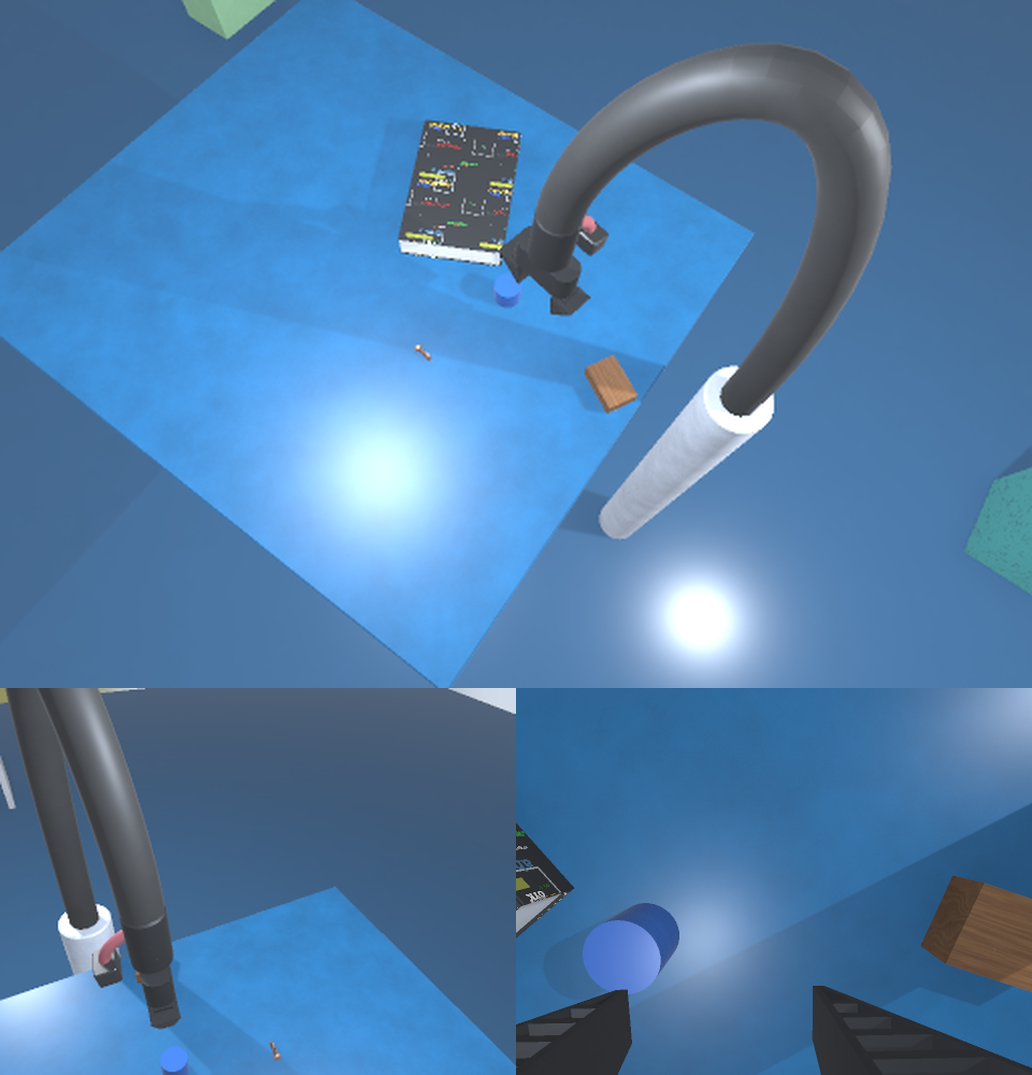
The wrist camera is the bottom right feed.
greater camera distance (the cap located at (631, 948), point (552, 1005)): Point (552, 1005)
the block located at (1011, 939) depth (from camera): 5.6 inches
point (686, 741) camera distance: 5.5 inches
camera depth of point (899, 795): 5.9 inches
